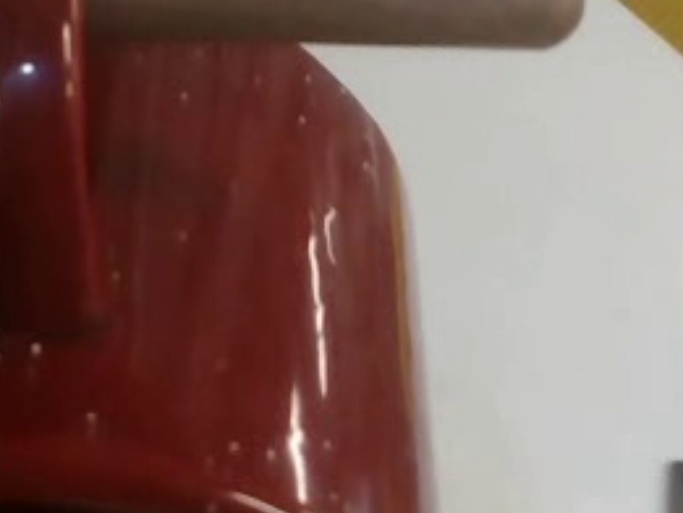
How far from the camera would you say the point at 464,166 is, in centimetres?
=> approx. 42 centimetres
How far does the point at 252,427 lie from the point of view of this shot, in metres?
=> approx. 0.14 metres
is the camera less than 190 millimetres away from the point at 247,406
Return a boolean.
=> true
